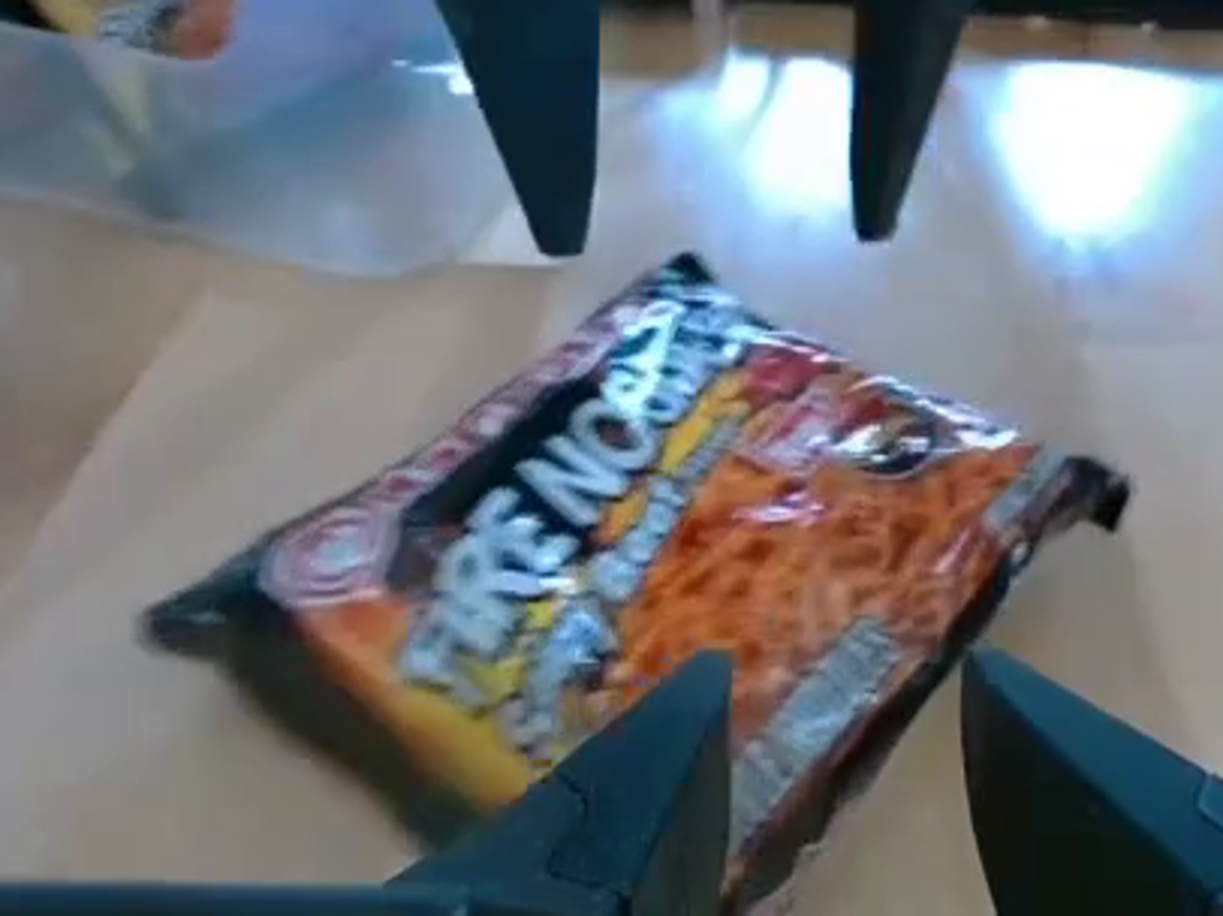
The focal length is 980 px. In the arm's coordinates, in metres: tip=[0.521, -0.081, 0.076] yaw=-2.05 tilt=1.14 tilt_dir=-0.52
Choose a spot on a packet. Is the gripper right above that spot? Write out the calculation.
Packet: pixel (640, 567)
Spot straight below the gripper: (796, 888)
Error right in the picture ≈ -0.027 m
Error up in the picture ≈ 0.045 m
Picture right, in the arm's axes = (cos(yaw), sin(yaw)) = (cos(-2.05), sin(-2.05)) = (-0.461, -0.887)
Picture up, in the arm's axes = (-sin(yaw), cos(yaw)) = (0.887, -0.461)
Move = error right × picture right + error up × picture up = -0.027 × (-0.461, -0.887) + 0.045 × (0.887, -0.461) = (0.052, 0.003) m
New position = tip + move = (0.521, -0.081) + (0.052, 0.003) = (0.573, -0.078) m
Distance to move = √(0.052² + 0.003²) = 0.052 m
Lined up (within 0.02 m)? 0.052 ≥ 0.02, so no
